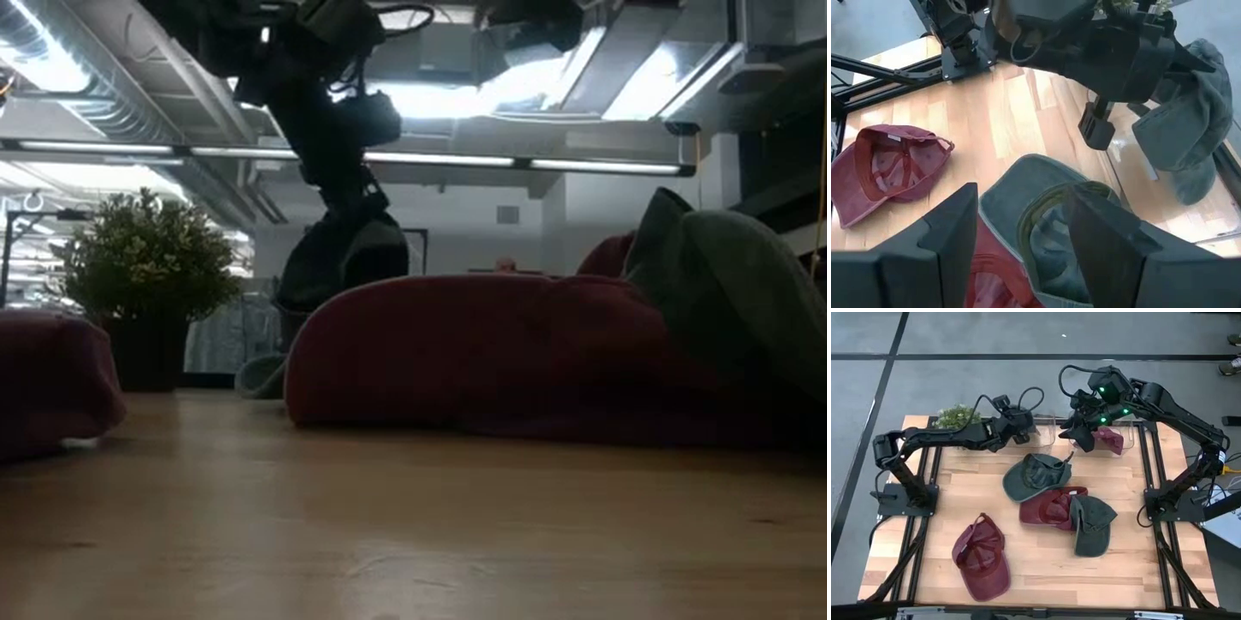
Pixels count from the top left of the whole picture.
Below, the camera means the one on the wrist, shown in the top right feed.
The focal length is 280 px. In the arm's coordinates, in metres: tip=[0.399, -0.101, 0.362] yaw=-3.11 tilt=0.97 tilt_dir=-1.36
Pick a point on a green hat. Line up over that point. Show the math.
Green hat: at (1187, 102)
Going straight down, the gripper lands at: (1066, 298)
Offset right in the picture ≈ 0.150 m
Offset up in the picture ≈ 0.151 m
Picture right, in the arm's axes = (cos(yaw), sin(yaw)) = (cos(-3.11), sin(-3.11)) = (-1.000, -0.032)
Picture up, in the arm's axes = (-sin(yaw), cos(yaw)) = (0.032, -1.000)
Move = offset right · picture right + offset up · picture up = 0.150 · (-1.000, -0.032) + 0.151 · (0.032, -1.000) = (-0.145, -0.156) m
New position = tip + move = (0.399, -0.101) + (-0.145, -0.156) = (0.254, -0.257) m
Length of the move = √((-0.145)² + (-0.156)²) = 0.213 m
Lined up before the move (within 0.02 m)? 0.213 ≥ 0.02, so no
